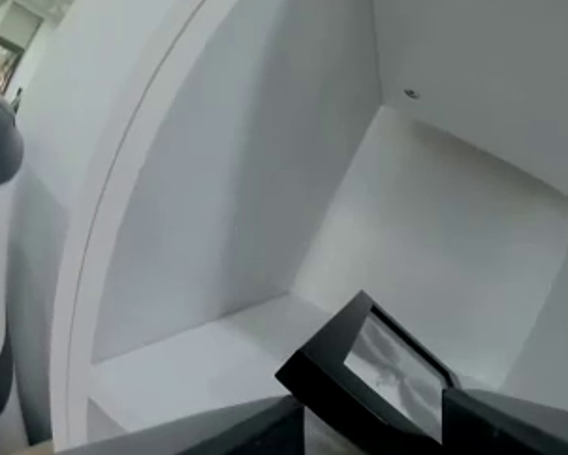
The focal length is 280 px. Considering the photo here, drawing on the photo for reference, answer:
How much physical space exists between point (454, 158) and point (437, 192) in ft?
0.137

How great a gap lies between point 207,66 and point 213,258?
0.087 m

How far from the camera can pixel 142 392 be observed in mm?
102

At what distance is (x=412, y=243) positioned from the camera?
0.879 feet

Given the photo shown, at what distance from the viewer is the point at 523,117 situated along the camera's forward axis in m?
0.155

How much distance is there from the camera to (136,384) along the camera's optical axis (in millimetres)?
104

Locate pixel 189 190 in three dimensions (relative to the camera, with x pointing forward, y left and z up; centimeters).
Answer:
(11.5, 3.7, 1.4)

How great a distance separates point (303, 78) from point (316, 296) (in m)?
0.218

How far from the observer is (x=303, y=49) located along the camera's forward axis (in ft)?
0.421

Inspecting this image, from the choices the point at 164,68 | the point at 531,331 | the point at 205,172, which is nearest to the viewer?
the point at 164,68

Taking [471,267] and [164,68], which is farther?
[471,267]

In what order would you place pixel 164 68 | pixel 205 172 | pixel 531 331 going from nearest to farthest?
pixel 164 68 → pixel 205 172 → pixel 531 331

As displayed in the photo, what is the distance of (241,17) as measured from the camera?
3.64 inches

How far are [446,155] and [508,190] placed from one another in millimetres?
77

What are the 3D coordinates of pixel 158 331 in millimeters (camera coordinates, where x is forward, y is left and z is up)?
(130, 60, -46)

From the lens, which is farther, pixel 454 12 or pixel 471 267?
pixel 471 267

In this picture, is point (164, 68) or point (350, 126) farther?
point (350, 126)

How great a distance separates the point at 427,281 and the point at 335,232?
0.362 feet

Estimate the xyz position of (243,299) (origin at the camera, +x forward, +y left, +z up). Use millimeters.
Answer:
(200, 29, -49)

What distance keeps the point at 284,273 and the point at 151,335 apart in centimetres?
14.6

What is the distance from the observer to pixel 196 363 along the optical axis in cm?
13.1

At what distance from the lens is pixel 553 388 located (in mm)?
132

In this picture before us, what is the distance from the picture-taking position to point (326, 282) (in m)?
0.297
